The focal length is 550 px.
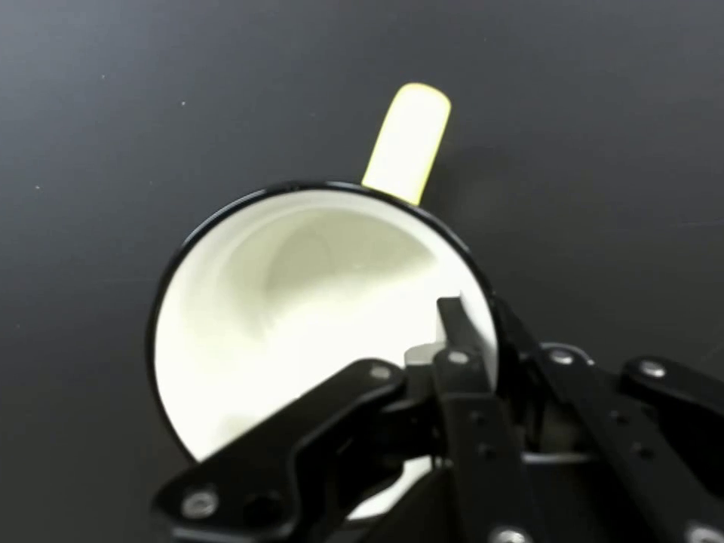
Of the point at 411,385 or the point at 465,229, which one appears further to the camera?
the point at 465,229

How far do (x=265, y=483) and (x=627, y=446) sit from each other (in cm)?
5.9

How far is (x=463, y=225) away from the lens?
0.737 feet

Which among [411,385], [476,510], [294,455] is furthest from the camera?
[411,385]

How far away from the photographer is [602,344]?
230 mm

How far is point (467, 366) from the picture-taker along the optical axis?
0.406 feet

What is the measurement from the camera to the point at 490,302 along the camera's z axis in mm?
145

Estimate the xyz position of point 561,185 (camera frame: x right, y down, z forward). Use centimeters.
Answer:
(8.0, -3.5, 22.0)

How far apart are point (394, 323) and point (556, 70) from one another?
11.7 centimetres

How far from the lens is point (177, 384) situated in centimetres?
15.7

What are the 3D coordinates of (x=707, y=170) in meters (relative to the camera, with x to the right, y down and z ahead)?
(0.137, -0.040, 0.216)

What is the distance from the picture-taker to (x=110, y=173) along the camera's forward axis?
22.8cm

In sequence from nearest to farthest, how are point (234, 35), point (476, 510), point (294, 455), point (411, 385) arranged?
point (476, 510), point (294, 455), point (411, 385), point (234, 35)

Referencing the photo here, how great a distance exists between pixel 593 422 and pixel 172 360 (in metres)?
0.111

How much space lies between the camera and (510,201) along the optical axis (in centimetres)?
22.2

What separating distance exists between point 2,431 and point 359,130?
0.204 m

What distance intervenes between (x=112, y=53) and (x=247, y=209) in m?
0.118

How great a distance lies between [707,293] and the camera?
0.735ft

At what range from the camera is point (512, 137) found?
218 mm

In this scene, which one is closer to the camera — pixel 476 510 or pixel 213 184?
pixel 476 510

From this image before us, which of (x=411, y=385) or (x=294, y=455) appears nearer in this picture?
(x=294, y=455)

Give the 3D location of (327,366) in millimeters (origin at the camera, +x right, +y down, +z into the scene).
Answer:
(-12, 34, 195)

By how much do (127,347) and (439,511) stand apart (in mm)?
192
